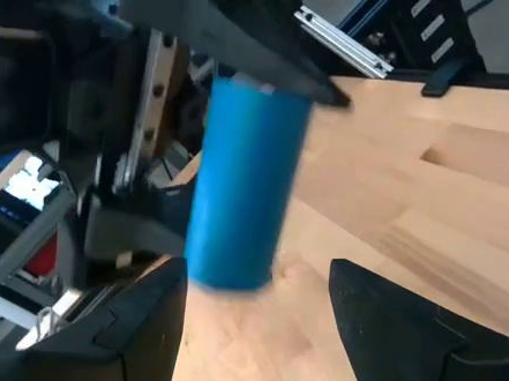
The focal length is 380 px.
need width of the blue cylinder near (257, 120)
2.7 cm.
what length is the blue cylinder near (257, 120)
5.8 cm.
